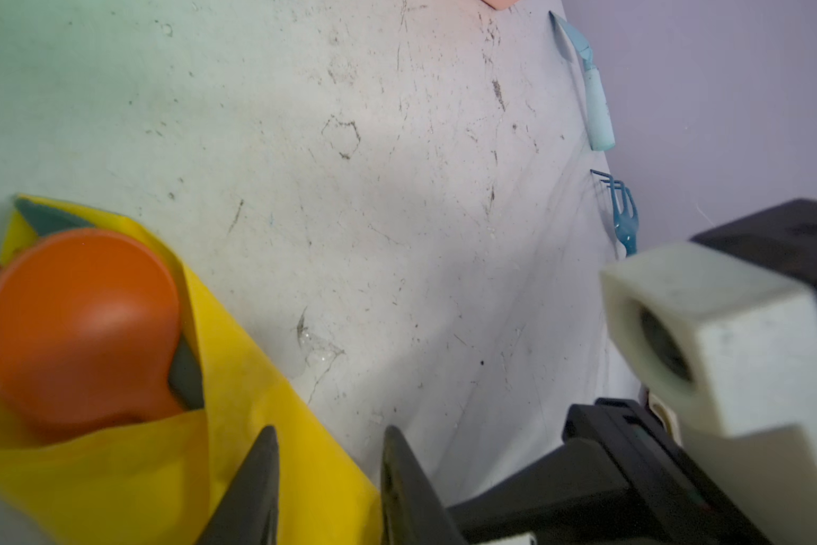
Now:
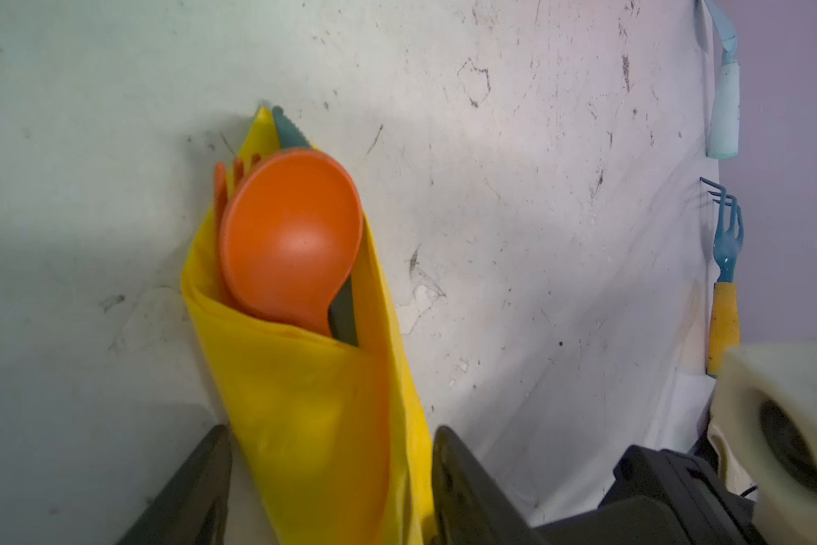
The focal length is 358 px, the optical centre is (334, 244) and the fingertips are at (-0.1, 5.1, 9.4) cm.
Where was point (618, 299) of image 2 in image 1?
[533, 302]
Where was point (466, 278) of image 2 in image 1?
[365, 328]
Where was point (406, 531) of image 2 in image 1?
out of view
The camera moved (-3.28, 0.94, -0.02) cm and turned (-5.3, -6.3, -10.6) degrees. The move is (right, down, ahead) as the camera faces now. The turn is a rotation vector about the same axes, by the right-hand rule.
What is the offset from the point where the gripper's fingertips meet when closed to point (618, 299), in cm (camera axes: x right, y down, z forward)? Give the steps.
In image 1: (533, 302)
Lens distortion: small
Corrected for the turn = (533, 302) rotated by (5.3, 6.3, 10.6) degrees = (572, 312)
Shift in x = 572 - 618 = -46 px
Pixels from centre = 572 - 334 = 238 px
Depth = (focal length × move right - pixels from centre × move ahead) / shift = (358 × (-3.28) - 238 × (-0.02)) / (-46) = (-1174.24 - (-4.76)) / (-46) = -1169.48 / (-46) = 25.4 cm
Right of the camera ≈ 20.2 cm
Down from the camera ≈ 3.6 cm
Offset = (right, down, depth) - fingertips = (20.2, 3.6, 25.4) - (-0.1, 5.1, 9.4) = (20.3, -1.5, 16.0) cm
Would the fingertips close on that exact spot? no
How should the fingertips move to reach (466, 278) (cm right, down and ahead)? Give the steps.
In image 1: (365, 328)
Lens distortion: small
Corrected for the turn = (365, 328) rotated by (5.3, 6.3, 10.6) degrees = (391, 303)
Shift in x = 391 - 466 = -75 px
Pixels from centre = 391 - 334 = 57 px
Depth = (focal length × move right - pixels from centre × move ahead) / shift = (358 × (-3.28) - 57 × (-0.02)) / (-75) = (-1174.24 - (-1.14)) / (-75) = -1173.1 / (-75) = 15.6 cm
Right of the camera = (x - centre x) × depth / focal length = (466 - 334) × 15.6 / 358 = 5.8 cm
Down from the camera = (y - centre y) × depth / focal length = (278 - 244) × 15.6 / 358 = 1.5 cm
Offset = (right, down, depth) - fingertips = (5.8, 1.5, 15.6) - (-0.1, 5.1, 9.4) = (5.9, -3.6, 6.2) cm
Would the fingertips close on that exact spot? no
